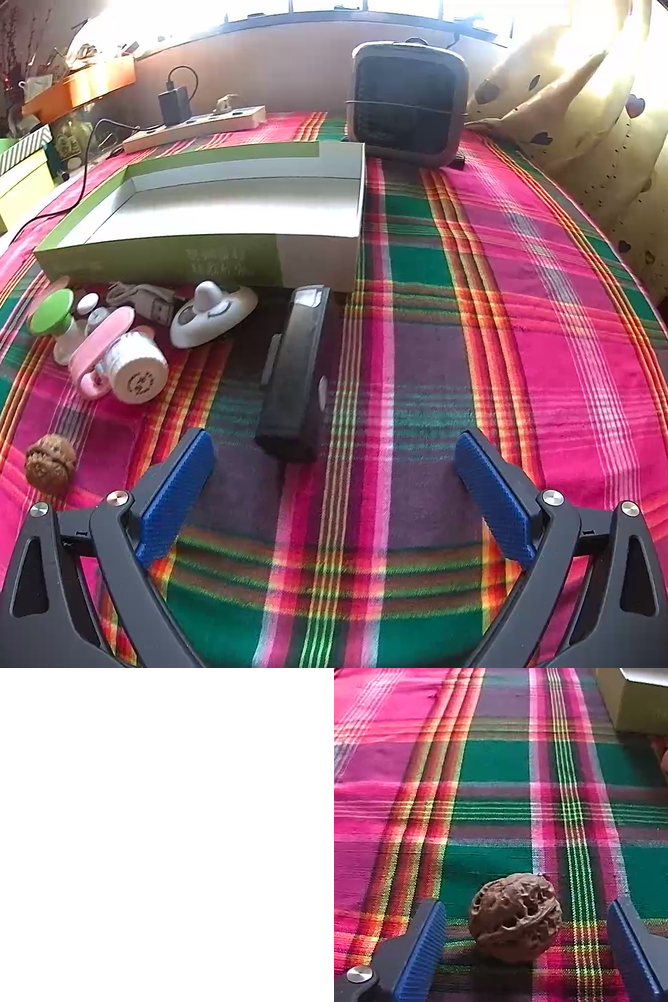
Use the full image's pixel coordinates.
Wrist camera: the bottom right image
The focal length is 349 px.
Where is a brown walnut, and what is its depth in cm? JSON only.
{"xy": [515, 917], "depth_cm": 10.4}
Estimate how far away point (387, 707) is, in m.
0.228
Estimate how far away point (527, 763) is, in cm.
18.7
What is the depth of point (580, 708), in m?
0.229
